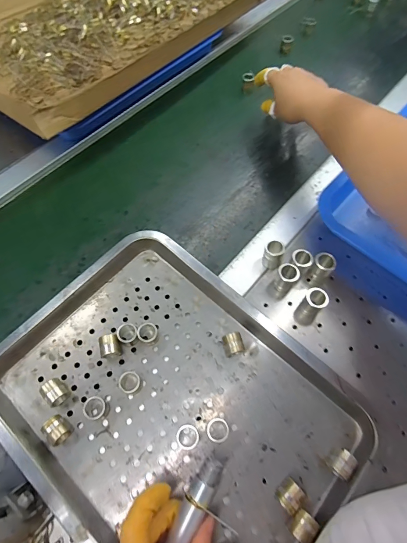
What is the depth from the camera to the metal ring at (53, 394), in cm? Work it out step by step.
Edge pixels: (45, 381), (63, 403)
Actual size across the view ≈ 2.7 cm
Size in the image = √((63 − 45)² + (403 − 381)²) = 28 px
Focal length ≈ 330 px
Depth = focal length × actual size / size in the image = 330 × 2.7 / 28 = 31.8 cm
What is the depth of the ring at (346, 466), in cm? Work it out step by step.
Edge pixels: (352, 454), (337, 476)
Actual size across the view ≈ 2.4 cm
Size in the image = √((352 − 337)² + (476 − 454)²) = 27 px
Depth = focal length × actual size / size in the image = 330 × 2.4 / 27 = 29.3 cm
